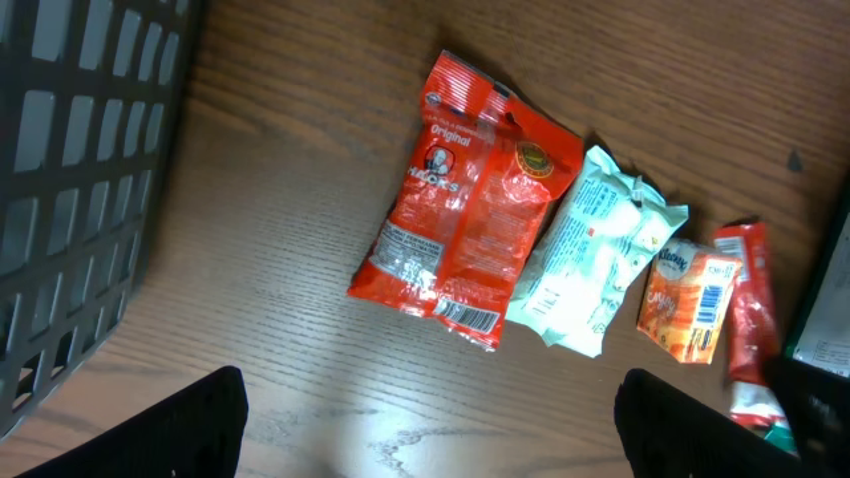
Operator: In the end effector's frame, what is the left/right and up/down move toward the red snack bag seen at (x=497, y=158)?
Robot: 4cm right, 0cm up
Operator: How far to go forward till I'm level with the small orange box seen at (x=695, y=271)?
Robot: 16cm
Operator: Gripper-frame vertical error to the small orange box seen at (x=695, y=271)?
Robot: 7cm down
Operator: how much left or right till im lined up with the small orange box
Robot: 17cm right
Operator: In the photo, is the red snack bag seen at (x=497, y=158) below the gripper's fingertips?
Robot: no
